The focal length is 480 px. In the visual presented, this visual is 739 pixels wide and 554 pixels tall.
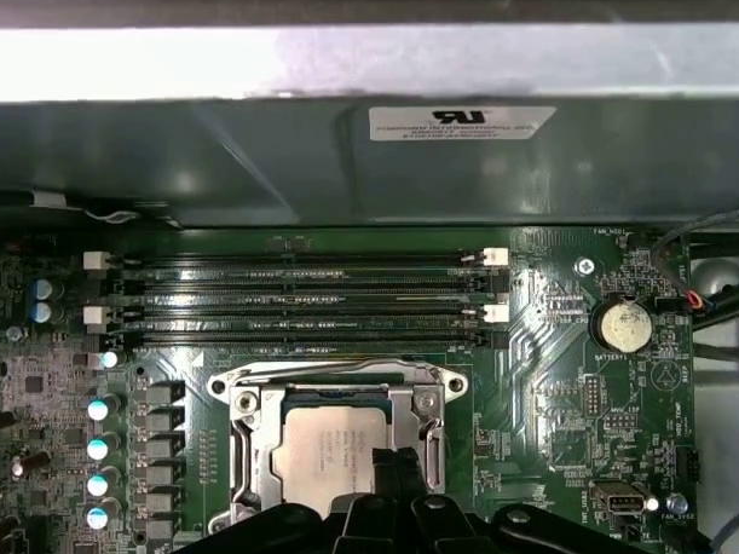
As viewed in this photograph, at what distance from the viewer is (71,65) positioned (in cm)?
4.4

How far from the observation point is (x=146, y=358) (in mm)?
190

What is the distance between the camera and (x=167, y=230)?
191 mm

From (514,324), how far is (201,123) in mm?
145

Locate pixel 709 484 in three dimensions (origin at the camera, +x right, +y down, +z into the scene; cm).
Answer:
(14.6, 8.9, 20.2)

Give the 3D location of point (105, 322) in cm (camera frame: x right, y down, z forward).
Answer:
(-9.7, 1.7, 17.4)

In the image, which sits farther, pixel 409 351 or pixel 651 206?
pixel 409 351

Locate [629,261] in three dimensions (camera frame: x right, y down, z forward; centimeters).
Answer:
(10.5, -0.6, 19.2)

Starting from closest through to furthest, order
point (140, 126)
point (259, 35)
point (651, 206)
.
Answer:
point (259, 35), point (140, 126), point (651, 206)

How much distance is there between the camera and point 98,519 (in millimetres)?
180

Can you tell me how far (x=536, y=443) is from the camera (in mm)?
189

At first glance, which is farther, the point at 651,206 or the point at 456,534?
the point at 651,206

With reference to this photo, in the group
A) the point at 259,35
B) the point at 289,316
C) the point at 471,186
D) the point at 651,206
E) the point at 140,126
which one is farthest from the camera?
the point at 289,316

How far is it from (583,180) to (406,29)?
0.09 m

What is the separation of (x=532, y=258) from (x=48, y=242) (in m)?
0.20

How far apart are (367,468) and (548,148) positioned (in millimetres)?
134

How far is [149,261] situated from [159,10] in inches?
6.37

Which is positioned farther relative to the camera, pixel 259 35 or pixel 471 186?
pixel 471 186

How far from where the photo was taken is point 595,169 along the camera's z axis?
0.11m

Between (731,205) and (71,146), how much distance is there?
0.19 m

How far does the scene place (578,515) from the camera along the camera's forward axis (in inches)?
7.42

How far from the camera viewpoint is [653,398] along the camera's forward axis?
19.0 cm

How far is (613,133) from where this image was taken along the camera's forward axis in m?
0.09
